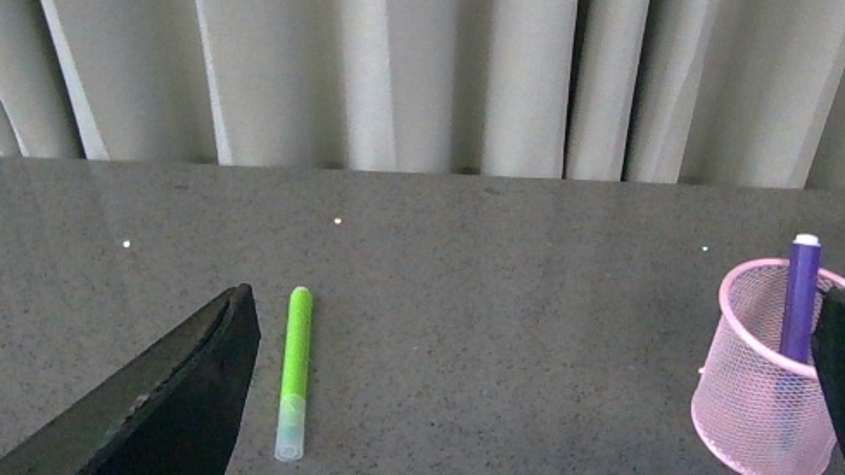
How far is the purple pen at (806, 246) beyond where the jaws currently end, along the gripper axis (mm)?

234 mm

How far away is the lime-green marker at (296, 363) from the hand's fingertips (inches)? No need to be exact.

14 in

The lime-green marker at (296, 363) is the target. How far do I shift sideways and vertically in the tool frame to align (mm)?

116 mm to the left, 253 mm down

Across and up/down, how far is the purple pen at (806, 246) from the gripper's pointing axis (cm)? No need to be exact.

18 cm to the right, 16 cm down

